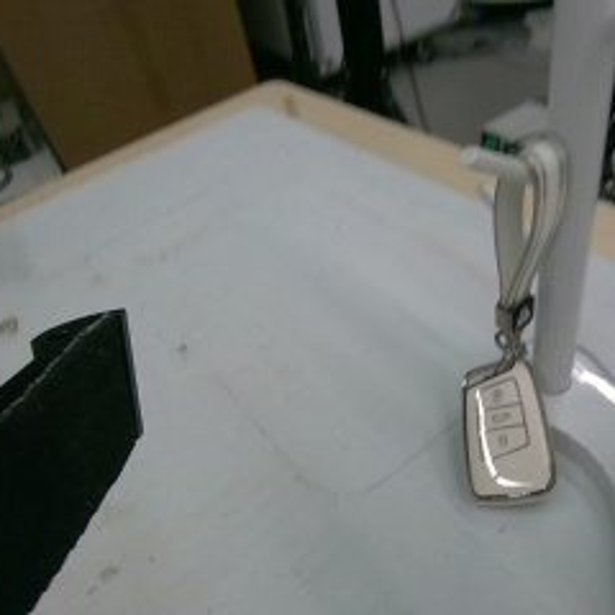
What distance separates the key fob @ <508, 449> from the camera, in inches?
10.1 in
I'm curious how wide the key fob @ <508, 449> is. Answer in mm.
37 mm
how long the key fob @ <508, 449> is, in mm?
64 mm
